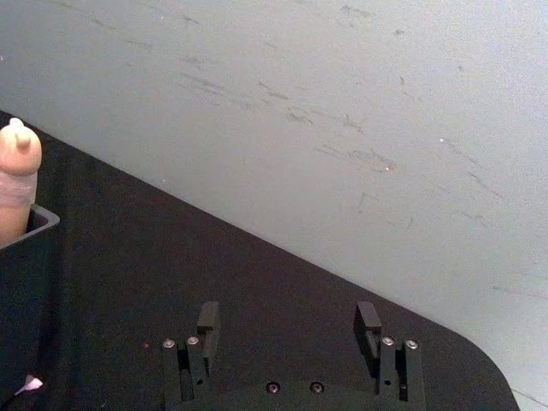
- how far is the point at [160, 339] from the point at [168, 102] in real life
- About 0.29 meters, straight-line.
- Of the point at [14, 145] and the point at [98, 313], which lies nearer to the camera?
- Going with the point at [14, 145].
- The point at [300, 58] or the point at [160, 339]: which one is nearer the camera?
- The point at [160, 339], I think.
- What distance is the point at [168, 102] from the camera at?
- 0.43 meters.
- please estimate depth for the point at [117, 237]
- Its depth is about 0.35 meters.
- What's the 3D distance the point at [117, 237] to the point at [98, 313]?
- Estimated: 0.10 meters.
